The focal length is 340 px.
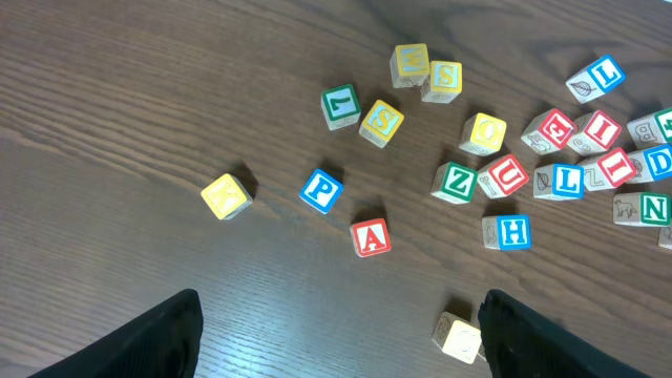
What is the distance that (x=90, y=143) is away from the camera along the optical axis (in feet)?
1.08

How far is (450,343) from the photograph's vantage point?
29.6 centimetres

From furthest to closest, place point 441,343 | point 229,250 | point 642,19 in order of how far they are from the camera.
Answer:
point 642,19
point 229,250
point 441,343

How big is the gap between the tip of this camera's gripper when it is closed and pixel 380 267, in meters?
0.24

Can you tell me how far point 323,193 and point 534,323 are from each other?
0.24 metres

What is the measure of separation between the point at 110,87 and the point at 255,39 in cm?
15.1

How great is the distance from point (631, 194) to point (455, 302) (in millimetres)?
202

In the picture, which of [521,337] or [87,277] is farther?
[87,277]

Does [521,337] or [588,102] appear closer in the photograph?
[521,337]

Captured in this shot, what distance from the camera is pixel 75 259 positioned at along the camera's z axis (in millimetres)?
316

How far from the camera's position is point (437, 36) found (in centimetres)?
35.8

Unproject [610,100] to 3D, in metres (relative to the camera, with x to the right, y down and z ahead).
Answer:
(0.290, -0.095, 0.360)

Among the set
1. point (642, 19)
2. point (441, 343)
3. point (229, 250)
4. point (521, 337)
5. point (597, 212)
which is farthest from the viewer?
point (642, 19)

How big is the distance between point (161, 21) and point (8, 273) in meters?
0.28

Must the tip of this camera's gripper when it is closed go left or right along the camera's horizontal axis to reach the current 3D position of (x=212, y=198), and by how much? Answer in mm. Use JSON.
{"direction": "left", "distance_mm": 109}

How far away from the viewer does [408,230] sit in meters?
0.34

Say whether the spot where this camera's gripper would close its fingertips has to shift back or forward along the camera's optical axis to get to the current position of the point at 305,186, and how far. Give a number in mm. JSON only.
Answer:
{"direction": "forward", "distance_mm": 209}

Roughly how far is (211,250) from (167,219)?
5.1 cm

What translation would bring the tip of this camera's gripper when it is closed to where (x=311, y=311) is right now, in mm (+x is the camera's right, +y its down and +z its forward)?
(-25, 82, 227)

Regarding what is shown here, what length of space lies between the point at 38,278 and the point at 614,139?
55.9cm

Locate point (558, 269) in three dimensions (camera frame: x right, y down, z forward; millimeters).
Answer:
(220, 80, 338)

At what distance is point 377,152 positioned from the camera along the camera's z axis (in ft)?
1.12

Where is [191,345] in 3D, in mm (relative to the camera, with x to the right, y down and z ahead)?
(-40, 43, 93)

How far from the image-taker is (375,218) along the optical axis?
30.5 cm

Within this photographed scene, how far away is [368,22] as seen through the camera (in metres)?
0.35

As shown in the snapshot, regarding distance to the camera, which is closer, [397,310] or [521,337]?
[521,337]

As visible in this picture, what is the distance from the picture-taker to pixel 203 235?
324 millimetres
